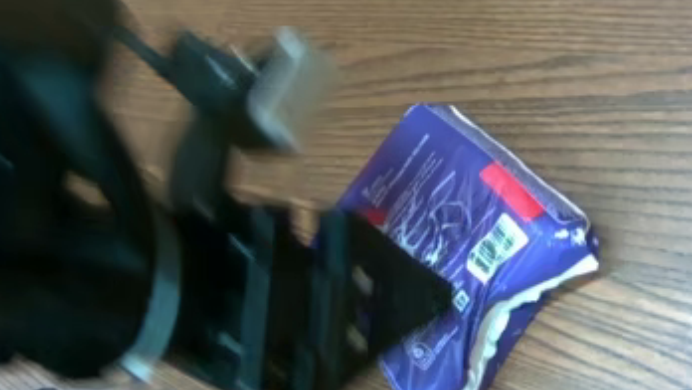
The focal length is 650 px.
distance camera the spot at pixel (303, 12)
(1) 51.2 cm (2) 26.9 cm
1
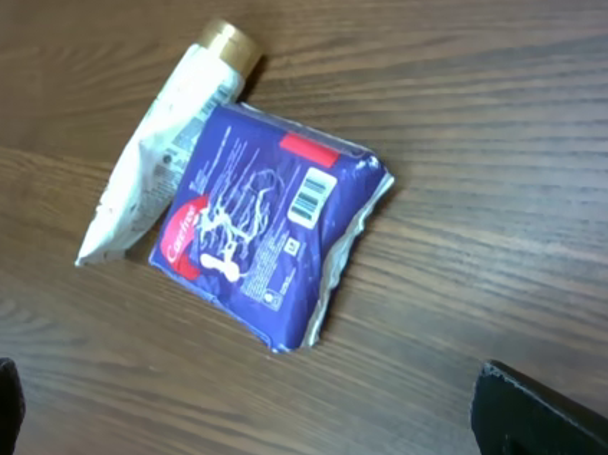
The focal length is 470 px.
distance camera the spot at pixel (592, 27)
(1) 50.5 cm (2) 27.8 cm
2
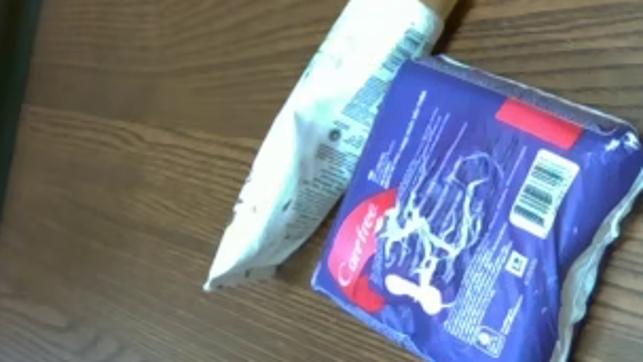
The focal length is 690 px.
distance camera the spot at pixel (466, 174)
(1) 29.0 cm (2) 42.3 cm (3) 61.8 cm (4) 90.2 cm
1
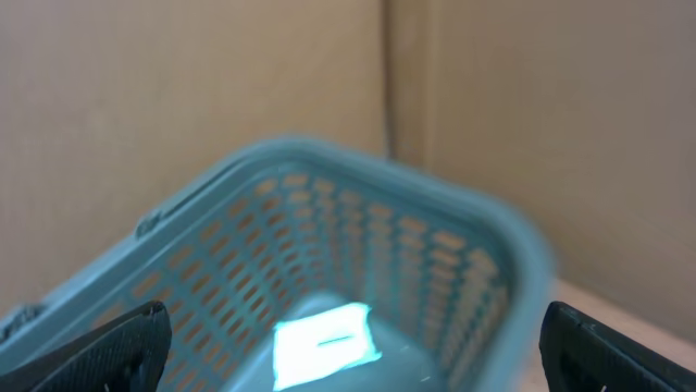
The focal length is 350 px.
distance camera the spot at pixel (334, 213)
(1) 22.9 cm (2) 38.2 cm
2
